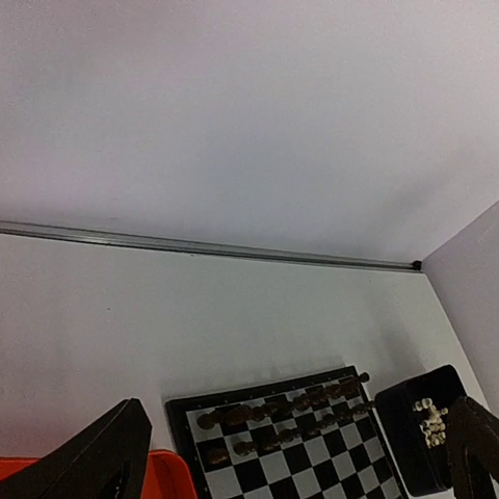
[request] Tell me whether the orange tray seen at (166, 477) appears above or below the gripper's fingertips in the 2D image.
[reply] In the 2D image, the orange tray seen at (166, 477) is below the gripper's fingertips.
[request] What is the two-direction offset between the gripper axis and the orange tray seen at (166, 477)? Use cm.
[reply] Move the gripper 12.0cm left and 22.1cm down.
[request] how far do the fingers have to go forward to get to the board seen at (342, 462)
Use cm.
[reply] 16.4cm in the pointing direction.
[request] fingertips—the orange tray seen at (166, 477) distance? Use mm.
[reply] The gap is 266mm.
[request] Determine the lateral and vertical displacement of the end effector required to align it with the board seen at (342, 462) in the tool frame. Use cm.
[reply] Move the gripper 5.6cm right and 31.4cm down.
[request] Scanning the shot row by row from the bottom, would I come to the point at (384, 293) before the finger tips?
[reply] No.
